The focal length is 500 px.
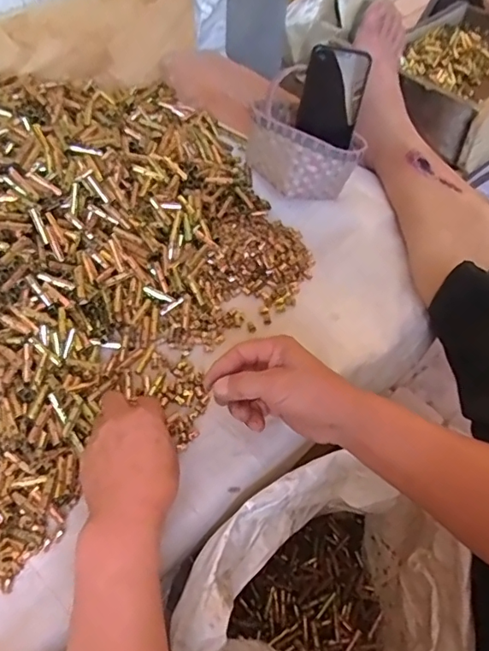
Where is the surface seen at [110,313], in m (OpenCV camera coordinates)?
(-0.153, -0.014, 0.579)

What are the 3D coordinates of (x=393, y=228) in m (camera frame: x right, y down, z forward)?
(0.196, -0.128, 0.665)

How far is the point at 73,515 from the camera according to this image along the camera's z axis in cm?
46.8

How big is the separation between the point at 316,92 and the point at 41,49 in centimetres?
37.2

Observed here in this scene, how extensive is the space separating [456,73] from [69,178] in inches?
37.12

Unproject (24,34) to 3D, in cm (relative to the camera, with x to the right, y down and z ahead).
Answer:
(-28.3, -37.4, 64.9)

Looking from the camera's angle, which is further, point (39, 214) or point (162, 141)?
point (162, 141)

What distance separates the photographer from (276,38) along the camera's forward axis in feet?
3.165

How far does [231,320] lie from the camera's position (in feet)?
1.953

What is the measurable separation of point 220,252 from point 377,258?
19.9 centimetres

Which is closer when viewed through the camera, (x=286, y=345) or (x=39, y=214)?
(x=286, y=345)

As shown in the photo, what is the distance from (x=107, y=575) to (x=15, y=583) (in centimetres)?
15.4

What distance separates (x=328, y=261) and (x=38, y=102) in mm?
415

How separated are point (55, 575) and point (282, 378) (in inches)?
10.34

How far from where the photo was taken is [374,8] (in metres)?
0.705

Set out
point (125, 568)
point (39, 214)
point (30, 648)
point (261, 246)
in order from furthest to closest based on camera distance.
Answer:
point (261, 246) → point (39, 214) → point (30, 648) → point (125, 568)

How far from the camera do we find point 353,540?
780 mm

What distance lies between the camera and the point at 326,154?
613 mm

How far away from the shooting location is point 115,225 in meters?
0.595

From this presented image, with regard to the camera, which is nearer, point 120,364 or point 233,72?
point 120,364

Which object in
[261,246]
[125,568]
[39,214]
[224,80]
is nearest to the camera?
[125,568]

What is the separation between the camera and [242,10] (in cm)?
86.9

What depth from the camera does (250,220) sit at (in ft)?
2.217
